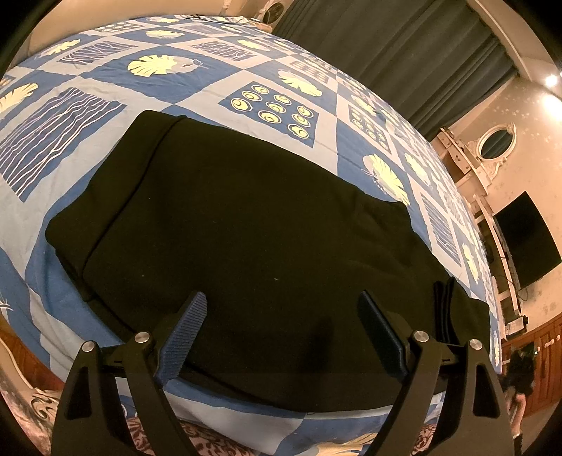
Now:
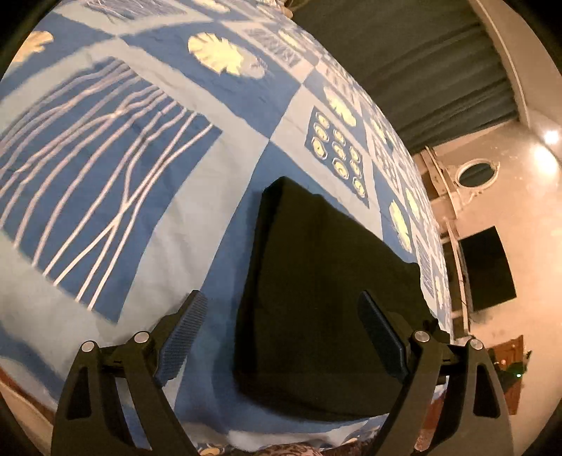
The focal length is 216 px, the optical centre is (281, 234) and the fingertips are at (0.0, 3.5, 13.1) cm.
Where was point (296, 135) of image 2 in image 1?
[210, 99]
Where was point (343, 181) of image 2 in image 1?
[269, 125]
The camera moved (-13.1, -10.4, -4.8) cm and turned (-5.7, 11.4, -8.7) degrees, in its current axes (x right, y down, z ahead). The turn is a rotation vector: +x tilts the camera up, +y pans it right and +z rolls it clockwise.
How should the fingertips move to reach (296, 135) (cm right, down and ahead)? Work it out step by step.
Same point in image 1: (210, 99)
Lens distortion: too large to triangulate
Estimated depth ≈ 25.1 cm
Right of the camera ≈ 1.9 cm
Down from the camera ≈ -12.5 cm
From the fingertips = (right, down, depth) − fingertips = (1.9, -12.5, 25.1) − (0.0, 3.5, 13.1) = (1.9, -16.0, 12.0) cm
Between the fingers? no
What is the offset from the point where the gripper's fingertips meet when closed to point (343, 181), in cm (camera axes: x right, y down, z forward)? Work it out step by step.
Same point in image 1: (269, 125)
Lens distortion: small
Corrected for the turn = (269, 125) rotated by (5.7, -11.4, 8.7) degrees = (243, 89)
Disparity in x = 243 − 343 = -100 px
Pixels from centre = 243 − 281 = -38 px
Depth = (focal length × move right − pixels from centre × move ahead) ÷ disparity = (216 × (-13.1) − (-38) × (-4.8)) ÷ (-100) = (-2829.6 − 182.4) ÷ (-100) = -3012 ÷ (-100) = 30.1 cm
Right of the camera ≈ 9.1 cm
Down from the camera ≈ -7.8 cm
From the fingertips = (right, down, depth) − fingertips = (9.1, -7.8, 30.1) − (0.0, 3.5, 13.1) = (9.1, -11.3, 17.0) cm
Between the fingers? no
